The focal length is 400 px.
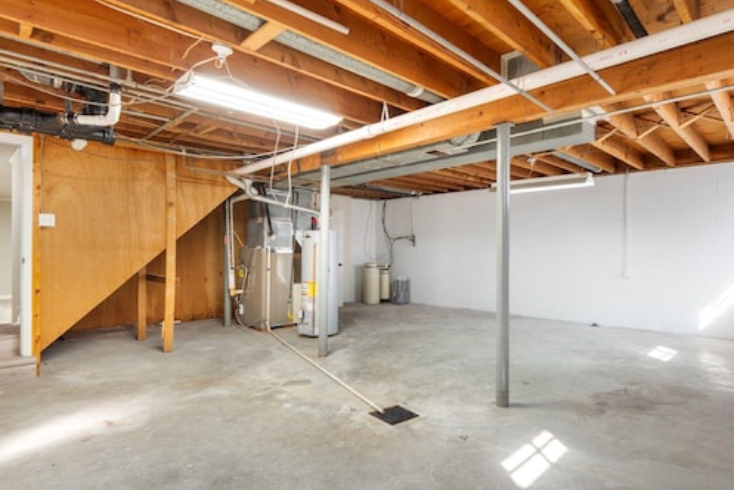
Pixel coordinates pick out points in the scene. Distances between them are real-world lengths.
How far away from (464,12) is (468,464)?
2.39 meters

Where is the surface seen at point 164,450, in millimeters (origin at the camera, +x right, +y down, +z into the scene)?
(-1152, 1198, 2423)

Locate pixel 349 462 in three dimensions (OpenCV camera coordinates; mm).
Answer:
(-87, 1207, 2199)

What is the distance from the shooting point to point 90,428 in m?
2.76

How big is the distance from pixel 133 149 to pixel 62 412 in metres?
2.91

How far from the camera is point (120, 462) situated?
231 cm

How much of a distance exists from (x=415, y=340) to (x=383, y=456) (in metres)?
2.87

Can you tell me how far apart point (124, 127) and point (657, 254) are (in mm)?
6756

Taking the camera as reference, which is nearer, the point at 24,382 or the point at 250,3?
the point at 250,3

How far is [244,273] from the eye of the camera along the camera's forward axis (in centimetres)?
617

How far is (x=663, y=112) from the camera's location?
3.03 meters

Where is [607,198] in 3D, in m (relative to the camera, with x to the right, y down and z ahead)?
(3.70, -0.71, 5.81)

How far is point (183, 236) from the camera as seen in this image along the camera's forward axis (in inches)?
259

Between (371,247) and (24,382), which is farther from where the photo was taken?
(371,247)

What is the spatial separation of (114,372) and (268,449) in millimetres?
2376

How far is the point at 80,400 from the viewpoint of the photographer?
329 cm

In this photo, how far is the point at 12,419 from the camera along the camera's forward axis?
9.73 ft

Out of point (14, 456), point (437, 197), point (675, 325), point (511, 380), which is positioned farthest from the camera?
point (437, 197)

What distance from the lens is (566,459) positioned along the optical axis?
6.93ft

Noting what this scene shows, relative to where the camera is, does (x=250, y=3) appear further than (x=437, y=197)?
No

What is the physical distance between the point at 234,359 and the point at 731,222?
6.25 metres

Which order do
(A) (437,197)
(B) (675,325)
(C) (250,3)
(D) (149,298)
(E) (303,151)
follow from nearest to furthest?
(C) (250,3)
(E) (303,151)
(B) (675,325)
(D) (149,298)
(A) (437,197)

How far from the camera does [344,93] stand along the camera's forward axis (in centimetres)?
347
